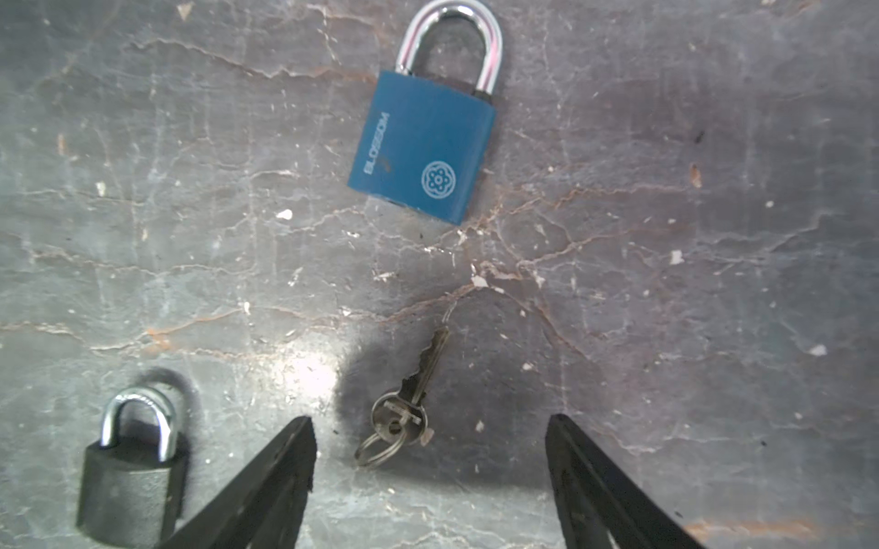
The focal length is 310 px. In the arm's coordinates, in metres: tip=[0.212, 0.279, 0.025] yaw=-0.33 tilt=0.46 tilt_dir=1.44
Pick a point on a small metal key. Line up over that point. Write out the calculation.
Small metal key: pixel (421, 375)
Spot straight below the gripper: (432, 414)
Offset right in the picture ~ -0.005 m
Offset up in the picture ~ 0.013 m
Picture right, in the arm's axes = (cos(yaw), sin(yaw)) = (cos(-0.33), sin(-0.33)) = (0.946, -0.324)
Picture up, in the arm's axes = (-sin(yaw), cos(yaw)) = (0.324, 0.946)
Move = offset right * picture right + offset up * picture up = -0.005 * (0.946, -0.324) + 0.013 * (0.324, 0.946) = (-0.001, 0.014) m
New position = tip + move = (0.212, 0.279) + (-0.001, 0.014) = (0.211, 0.293) m
Length of the move = sqrt((-0.001)**2 + 0.014**2) = 0.014 m
Lined up already (within 0.02 m)? 0.014 < 0.02, so yes
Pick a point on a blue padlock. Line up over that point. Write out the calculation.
Blue padlock: pixel (421, 152)
Spot straight below the gripper: (432, 414)
Offset right in the picture ~ -0.002 m
Offset up in the picture ~ 0.081 m
Picture right, in the arm's axes = (cos(yaw), sin(yaw)) = (cos(-0.33), sin(-0.33)) = (0.946, -0.324)
Picture up, in the arm's axes = (-sin(yaw), cos(yaw)) = (0.324, 0.946)
Move = offset right * picture right + offset up * picture up = -0.002 * (0.946, -0.324) + 0.081 * (0.324, 0.946) = (0.024, 0.077) m
New position = tip + move = (0.212, 0.279) + (0.024, 0.077) = (0.236, 0.356) m
Length of the move = sqrt(0.024**2 + 0.077**2) = 0.081 m
Lined up already (within 0.02 m)? 0.081 >= 0.02, so no
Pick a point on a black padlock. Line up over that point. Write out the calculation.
Black padlock: pixel (128, 485)
Spot straight below the gripper: (432, 414)
Offset right in the picture ~ -0.104 m
Offset up in the picture ~ -0.022 m
Picture right, in the arm's axes = (cos(yaw), sin(yaw)) = (cos(-0.33), sin(-0.33)) = (0.946, -0.324)
Picture up, in the arm's axes = (-sin(yaw), cos(yaw)) = (0.324, 0.946)
Move = offset right * picture right + offset up * picture up = -0.104 * (0.946, -0.324) + (-0.022) * (0.324, 0.946) = (-0.106, 0.013) m
New position = tip + move = (0.212, 0.279) + (-0.106, 0.013) = (0.106, 0.292) m
Length of the move = sqrt((-0.106)**2 + 0.013**2) = 0.107 m
Lined up already (within 0.02 m)? 0.107 >= 0.02, so no
